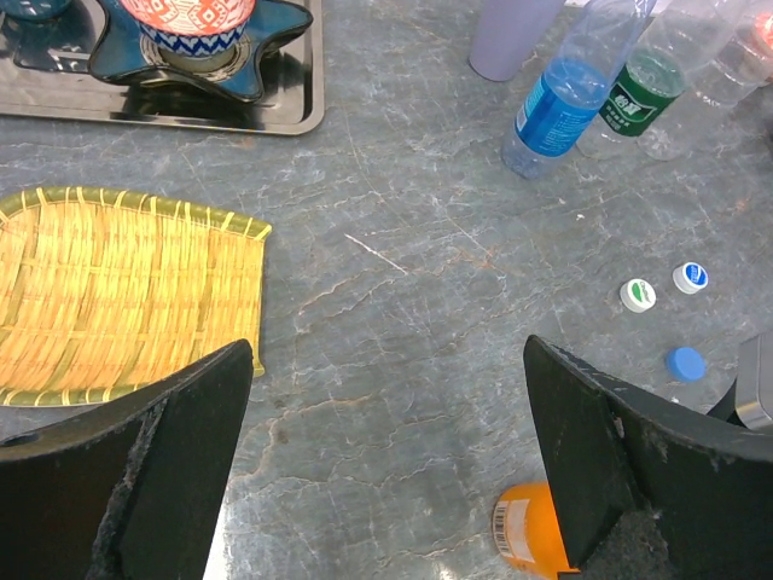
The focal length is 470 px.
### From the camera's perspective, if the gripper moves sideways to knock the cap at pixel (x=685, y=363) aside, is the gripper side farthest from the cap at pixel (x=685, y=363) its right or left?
left

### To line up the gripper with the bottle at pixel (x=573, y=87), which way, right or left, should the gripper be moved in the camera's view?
right

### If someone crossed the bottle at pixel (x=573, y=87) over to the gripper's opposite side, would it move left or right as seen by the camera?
left

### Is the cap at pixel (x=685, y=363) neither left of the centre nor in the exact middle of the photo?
yes

